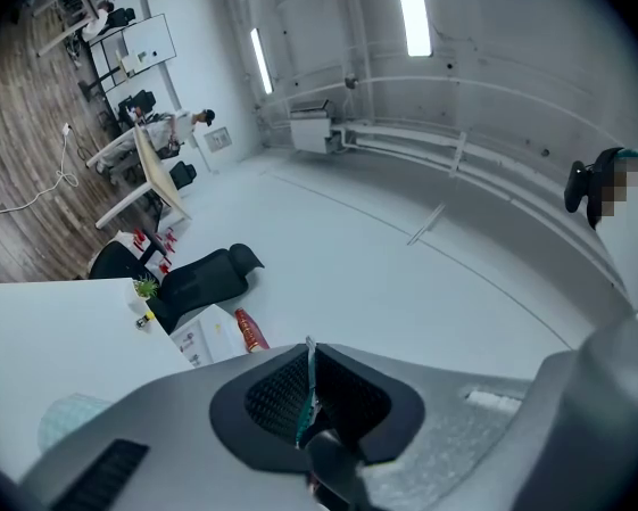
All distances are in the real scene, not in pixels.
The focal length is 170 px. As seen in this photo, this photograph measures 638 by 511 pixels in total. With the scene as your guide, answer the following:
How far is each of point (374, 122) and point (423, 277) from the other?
2.139 meters

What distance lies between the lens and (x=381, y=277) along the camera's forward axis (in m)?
1.072

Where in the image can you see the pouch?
(305, 417)

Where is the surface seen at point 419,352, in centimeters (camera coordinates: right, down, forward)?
(50.8, 48.4, 73.5)

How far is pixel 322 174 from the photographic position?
233.5 centimetres

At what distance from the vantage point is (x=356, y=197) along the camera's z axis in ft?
5.807

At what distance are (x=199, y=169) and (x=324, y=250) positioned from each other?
4275 mm

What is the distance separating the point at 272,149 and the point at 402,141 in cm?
354.4

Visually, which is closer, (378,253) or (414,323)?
(414,323)

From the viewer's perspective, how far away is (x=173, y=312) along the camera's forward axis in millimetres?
780

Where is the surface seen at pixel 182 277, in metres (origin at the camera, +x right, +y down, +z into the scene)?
(-0.941, 0.149, 0.990)

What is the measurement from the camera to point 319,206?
1753 mm

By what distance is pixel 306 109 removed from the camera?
2193 millimetres

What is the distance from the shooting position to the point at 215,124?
310.8cm

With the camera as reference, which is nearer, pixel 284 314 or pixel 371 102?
pixel 284 314

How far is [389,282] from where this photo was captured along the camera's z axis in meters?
1.037

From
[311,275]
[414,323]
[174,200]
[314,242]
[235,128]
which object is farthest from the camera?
[235,128]

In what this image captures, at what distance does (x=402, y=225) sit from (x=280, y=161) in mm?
2859
